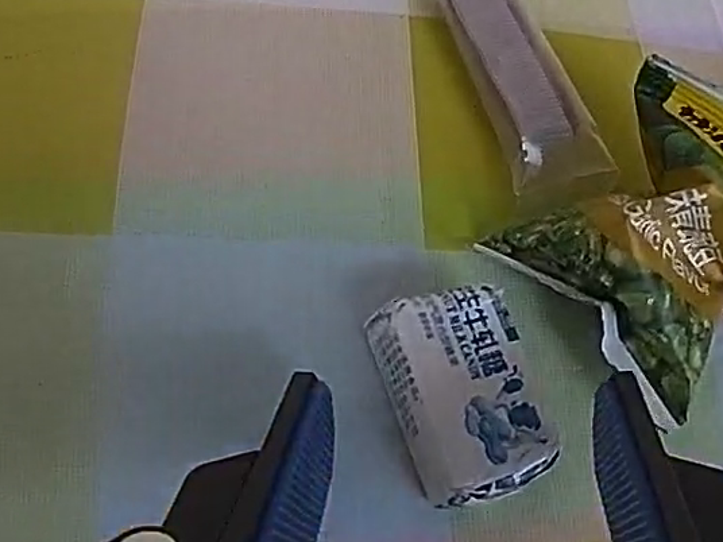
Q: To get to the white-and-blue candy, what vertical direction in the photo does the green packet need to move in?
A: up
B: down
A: B: down
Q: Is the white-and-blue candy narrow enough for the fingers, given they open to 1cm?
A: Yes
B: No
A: B: No
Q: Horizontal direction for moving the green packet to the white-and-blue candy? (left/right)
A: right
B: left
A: B: left
